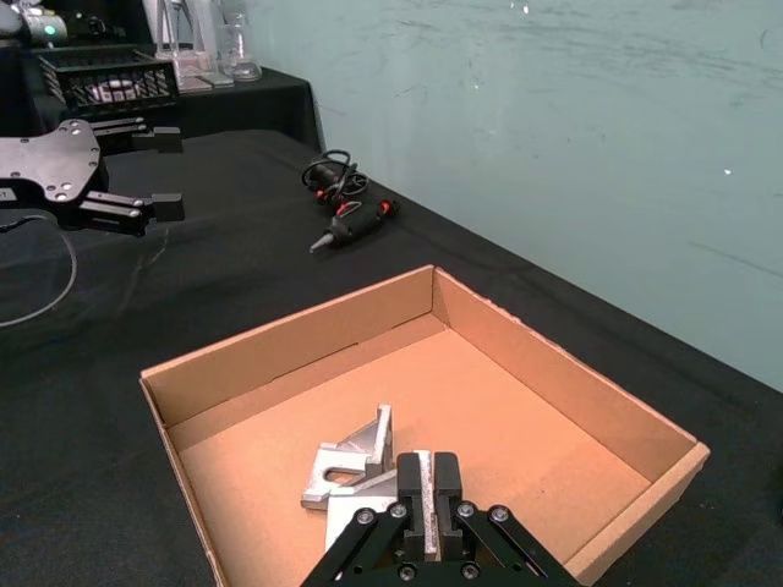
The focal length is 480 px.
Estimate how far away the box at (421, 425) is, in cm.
25.4
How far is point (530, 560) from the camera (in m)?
0.116
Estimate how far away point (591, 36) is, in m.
0.604
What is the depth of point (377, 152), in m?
1.107
